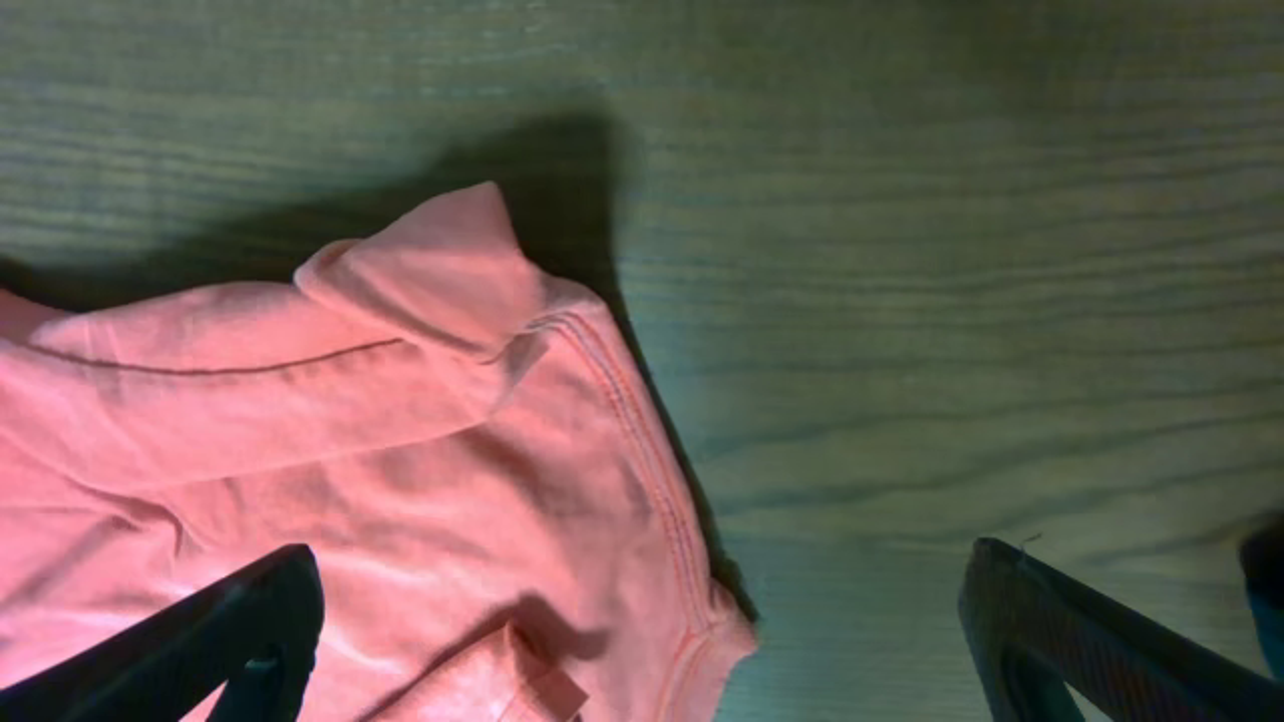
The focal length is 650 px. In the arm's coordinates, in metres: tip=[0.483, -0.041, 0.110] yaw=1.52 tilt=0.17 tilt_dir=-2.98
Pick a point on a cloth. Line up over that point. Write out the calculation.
Cloth: at (386, 412)
Where the gripper would land: (652, 371)
Offset right in the picture ≈ -0.076 m
Offset up in the picture ≈ -0.005 m
Picture right, in the arm's axes = (cos(yaw), sin(yaw)) = (cos(1.52), sin(1.52)) = (0.051, 0.999)
Picture up, in the arm's axes = (-sin(yaw), cos(yaw)) = (-0.999, 0.051)
Move = offset right × picture right + offset up × picture up = -0.076 × (0.051, 0.999) + (-0.005) × (-0.999, 0.051) = (0.001, -0.076) m
Target = tip + move = (0.483, -0.041) + (0.001, -0.076) = (0.484, -0.117) m
Distance to move = √(0.001² + (-0.076)²) = 0.076 m
Already lined up (within 0.02 m)? 0.076 ≥ 0.02, so no
